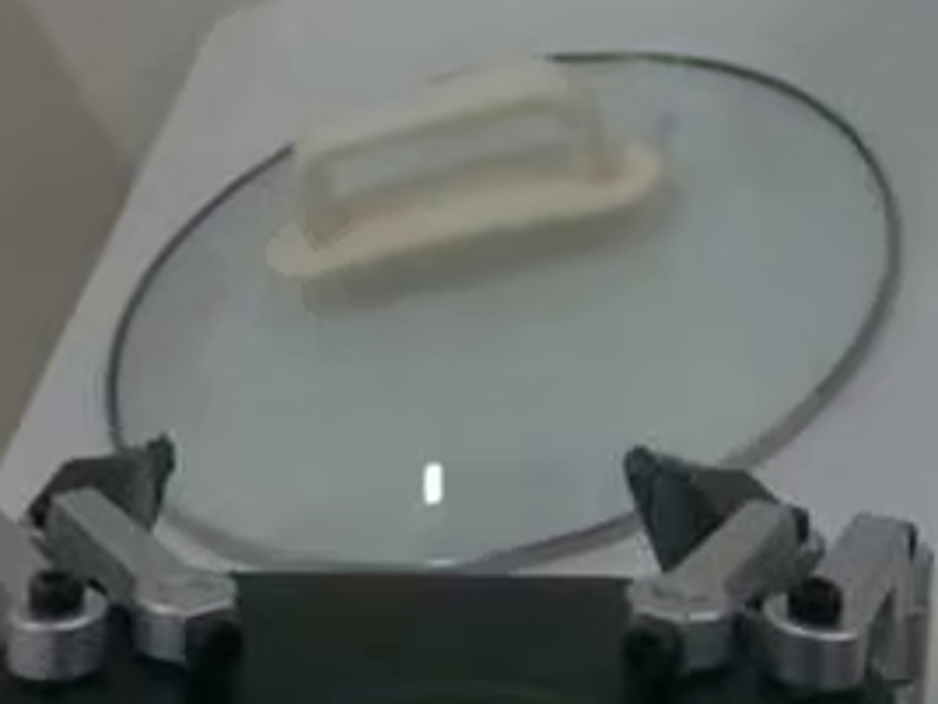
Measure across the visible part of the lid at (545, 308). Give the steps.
Physical span ≈ 25.1 cm
Opposite edges: (166, 435), (890, 194)
Span in the image = √((890 − 166)² + (435 − 194)²) = 763 px
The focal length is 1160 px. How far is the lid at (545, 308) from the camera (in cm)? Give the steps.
Depth = focal length × physical span ÷ span in the image = 1160 × 25.1 ÷ 763 = 38.2 cm
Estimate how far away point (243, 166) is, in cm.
53.9
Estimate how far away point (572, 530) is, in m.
0.305
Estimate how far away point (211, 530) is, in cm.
34.7
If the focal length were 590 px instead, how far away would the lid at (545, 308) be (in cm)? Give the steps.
Depth = focal length × physical span ÷ span in the image = 590 × 25.1 ÷ 763 = 19.4 cm
